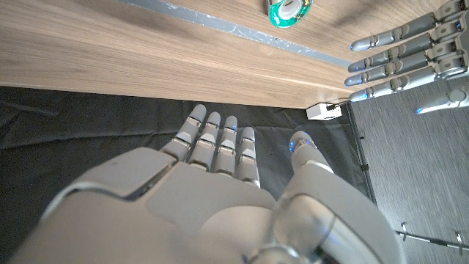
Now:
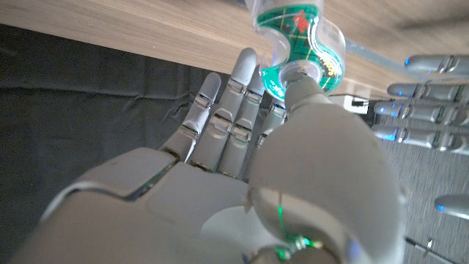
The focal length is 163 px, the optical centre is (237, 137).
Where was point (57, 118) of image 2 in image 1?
[85, 161]
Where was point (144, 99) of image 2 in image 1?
[158, 135]
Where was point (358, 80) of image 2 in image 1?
[323, 83]
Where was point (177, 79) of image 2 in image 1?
[183, 115]
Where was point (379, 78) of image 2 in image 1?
[336, 76]
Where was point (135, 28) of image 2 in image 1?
[160, 69]
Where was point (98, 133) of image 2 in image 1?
hidden
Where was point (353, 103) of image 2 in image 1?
[327, 108]
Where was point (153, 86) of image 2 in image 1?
[165, 123]
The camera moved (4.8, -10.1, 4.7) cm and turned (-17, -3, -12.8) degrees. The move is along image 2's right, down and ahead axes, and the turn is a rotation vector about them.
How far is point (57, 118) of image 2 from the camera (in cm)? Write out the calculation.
Match in image 1: (85, 161)
Lens distortion: small
With the camera's turn undone = (85, 161) rotated by (17, 3, 12.8) degrees = (100, 80)
Disparity in x = 100 - 57 = 43 px
Pixels from centre = 100 - 237 = -137 px
Depth = (focal length * move right - pixels from centre * move ahead) / disparity = (163 * 4.8 - (-137) * 4.7) / 43 = (782.4 - (-643.9)) / 43 = 1426.3 / 43 = 33.2 cm
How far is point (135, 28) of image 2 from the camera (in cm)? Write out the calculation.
Match in image 1: (160, 69)
Lens distortion: small, but non-square pixels can throw off triangulation
Depth by eye ~ 23.0 cm
